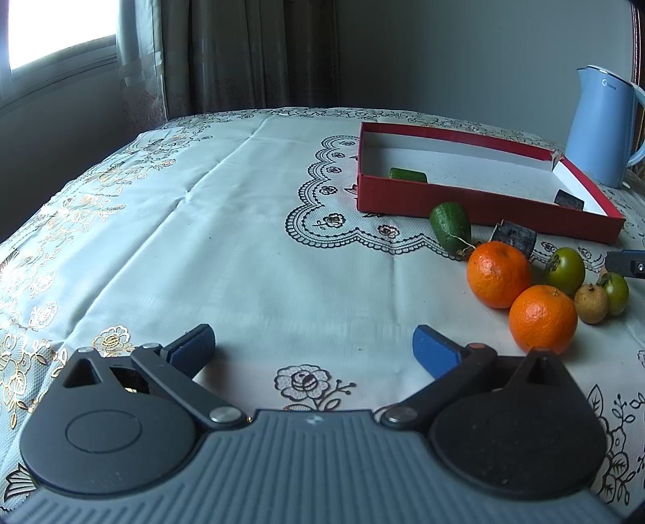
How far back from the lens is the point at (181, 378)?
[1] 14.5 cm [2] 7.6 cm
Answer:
[2]
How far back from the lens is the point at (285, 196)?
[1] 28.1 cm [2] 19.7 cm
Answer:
[1]
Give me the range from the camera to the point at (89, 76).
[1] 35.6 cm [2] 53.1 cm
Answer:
[2]
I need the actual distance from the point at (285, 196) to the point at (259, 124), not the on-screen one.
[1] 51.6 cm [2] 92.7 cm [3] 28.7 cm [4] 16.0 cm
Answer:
[3]
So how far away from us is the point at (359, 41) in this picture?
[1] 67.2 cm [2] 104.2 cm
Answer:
[2]
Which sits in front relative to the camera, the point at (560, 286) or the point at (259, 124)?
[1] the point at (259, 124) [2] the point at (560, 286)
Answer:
[2]
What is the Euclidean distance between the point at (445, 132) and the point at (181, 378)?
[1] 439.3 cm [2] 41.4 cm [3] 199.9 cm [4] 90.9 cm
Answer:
[2]
